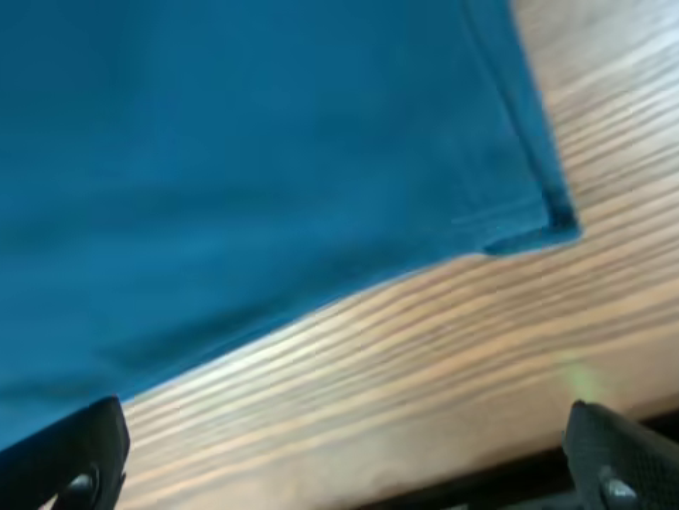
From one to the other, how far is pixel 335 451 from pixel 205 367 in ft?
0.339

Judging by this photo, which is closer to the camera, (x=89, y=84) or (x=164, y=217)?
(x=89, y=84)

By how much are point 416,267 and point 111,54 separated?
0.386 ft

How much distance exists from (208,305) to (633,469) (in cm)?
14.8

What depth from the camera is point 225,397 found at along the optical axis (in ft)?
0.738

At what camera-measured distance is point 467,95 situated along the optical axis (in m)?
0.130

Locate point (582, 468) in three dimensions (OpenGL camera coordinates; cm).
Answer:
(4.8, -4.2, -8.8)

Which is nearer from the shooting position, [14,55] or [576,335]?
[14,55]

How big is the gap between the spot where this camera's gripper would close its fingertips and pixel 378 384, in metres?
0.133

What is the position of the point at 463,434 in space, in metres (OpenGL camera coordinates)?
(0.071, -0.103, -0.261)

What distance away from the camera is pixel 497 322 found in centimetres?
19.7

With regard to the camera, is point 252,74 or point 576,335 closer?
point 252,74

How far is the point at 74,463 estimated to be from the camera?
0.078m

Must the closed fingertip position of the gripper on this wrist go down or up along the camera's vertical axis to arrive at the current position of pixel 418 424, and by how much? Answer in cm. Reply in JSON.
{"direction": "down", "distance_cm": 5.8}

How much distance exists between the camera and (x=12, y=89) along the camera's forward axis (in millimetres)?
125

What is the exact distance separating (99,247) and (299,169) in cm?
7.7

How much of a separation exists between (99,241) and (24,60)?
0.060m

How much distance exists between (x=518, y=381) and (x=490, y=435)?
0.179ft

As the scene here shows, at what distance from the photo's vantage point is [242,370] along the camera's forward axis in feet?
0.695

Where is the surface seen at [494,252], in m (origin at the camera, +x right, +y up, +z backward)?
(0.058, 0.001, -0.170)

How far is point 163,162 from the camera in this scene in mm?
141

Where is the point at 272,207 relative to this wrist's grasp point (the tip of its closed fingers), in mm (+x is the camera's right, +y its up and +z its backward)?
(-25, 50, -58)

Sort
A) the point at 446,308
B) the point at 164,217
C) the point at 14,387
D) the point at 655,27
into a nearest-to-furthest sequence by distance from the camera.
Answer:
the point at 655,27
the point at 164,217
the point at 446,308
the point at 14,387

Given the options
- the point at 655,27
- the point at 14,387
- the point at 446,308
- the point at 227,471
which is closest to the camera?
the point at 655,27

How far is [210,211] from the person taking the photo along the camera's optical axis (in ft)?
0.503

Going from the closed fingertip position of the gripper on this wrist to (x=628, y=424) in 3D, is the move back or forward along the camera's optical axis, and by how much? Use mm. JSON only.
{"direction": "back", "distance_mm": 18}

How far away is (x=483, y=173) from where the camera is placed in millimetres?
147
